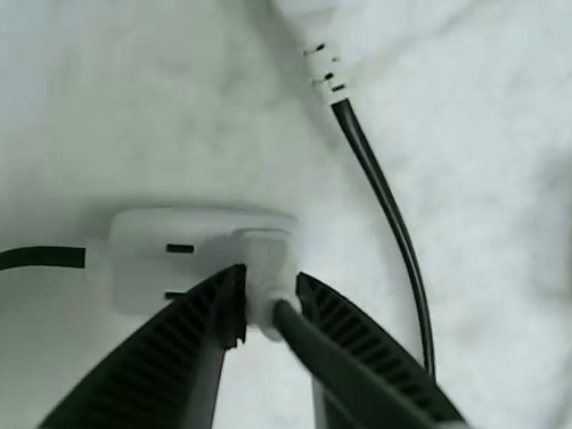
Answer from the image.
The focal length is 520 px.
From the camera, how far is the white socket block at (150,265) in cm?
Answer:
14.0cm
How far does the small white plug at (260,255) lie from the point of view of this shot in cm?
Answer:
13.4cm
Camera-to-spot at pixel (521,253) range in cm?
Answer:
15.3cm
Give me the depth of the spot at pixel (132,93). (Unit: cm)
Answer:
13.9cm
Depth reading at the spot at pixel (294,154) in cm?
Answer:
14.5cm
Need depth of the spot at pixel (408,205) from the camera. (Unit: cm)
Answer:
14.9cm
